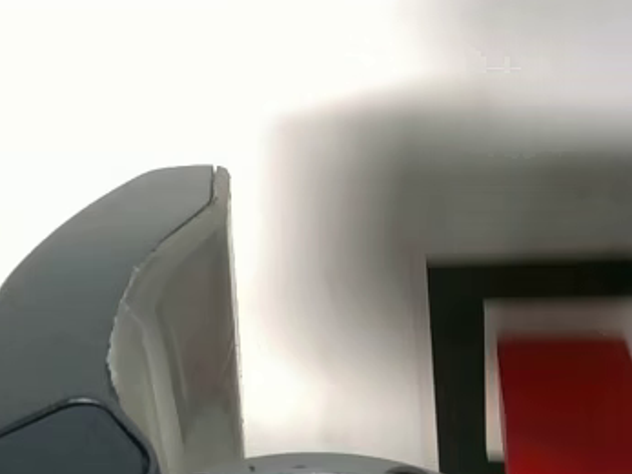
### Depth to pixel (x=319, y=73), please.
21.8 centimetres.

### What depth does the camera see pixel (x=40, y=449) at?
6.7 centimetres.

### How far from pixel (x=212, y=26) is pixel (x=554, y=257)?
13.1 centimetres.

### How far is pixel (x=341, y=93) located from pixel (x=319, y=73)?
0.9 centimetres.

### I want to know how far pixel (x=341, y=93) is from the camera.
22.1 centimetres.

